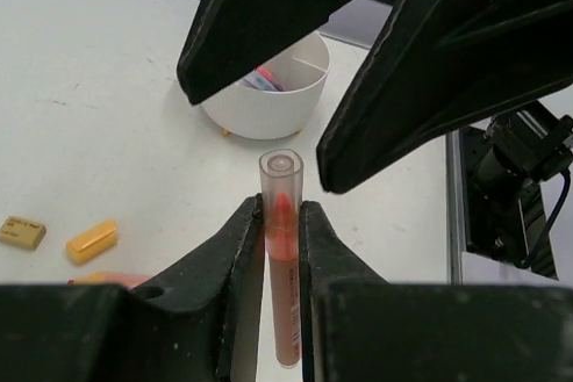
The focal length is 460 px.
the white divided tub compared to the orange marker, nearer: the orange marker
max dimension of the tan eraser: 3.7 centimeters
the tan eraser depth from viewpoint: 40.3 centimeters
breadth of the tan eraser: 2.5 centimeters
